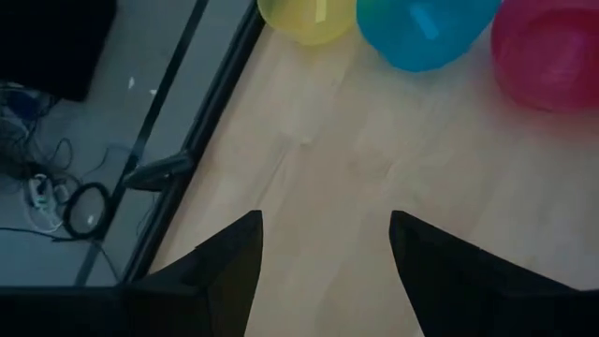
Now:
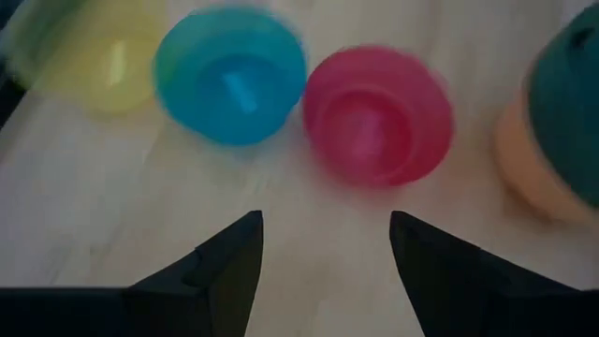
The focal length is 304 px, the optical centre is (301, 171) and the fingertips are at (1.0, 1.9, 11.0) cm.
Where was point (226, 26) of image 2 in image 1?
out of view
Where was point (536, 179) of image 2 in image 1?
out of view
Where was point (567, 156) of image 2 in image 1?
out of view
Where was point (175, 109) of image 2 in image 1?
[371, 39]
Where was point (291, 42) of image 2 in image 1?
out of view
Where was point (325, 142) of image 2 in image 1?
[512, 68]
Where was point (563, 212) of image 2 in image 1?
out of view
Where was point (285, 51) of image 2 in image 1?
out of view
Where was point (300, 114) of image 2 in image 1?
[488, 39]
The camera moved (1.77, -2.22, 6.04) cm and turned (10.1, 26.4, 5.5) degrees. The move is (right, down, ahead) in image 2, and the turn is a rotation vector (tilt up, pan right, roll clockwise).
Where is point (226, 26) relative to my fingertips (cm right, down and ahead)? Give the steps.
In image 1: out of view, so can't triangulate
Estimated depth: about 25.9 cm
Right of the camera = (x - centre x) * depth / focal length = (226 - 301) * 25.9 / 304 = -6.4 cm
Down from the camera = (y - centre y) * depth / focal length = (26 - 171) * 25.9 / 304 = -12.4 cm
Offset = (right, down, depth) - fingertips = (-6.4, -12.4, 25.9) - (1.0, 1.9, 11.0) = (-7.4, -14.3, 14.9) cm
Between the fingers? no
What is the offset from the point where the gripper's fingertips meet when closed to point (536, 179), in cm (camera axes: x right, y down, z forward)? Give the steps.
In image 1: out of view, so can't triangulate
Estimated depth: about 22.0 cm
Right of the camera: about 17.2 cm
Down from the camera: about 0.6 cm
Offset = (right, down, depth) - fingertips = (17.2, 0.6, 22.0) - (1.0, 1.9, 11.0) = (16.2, -1.3, 11.0) cm
Between the fingers? no
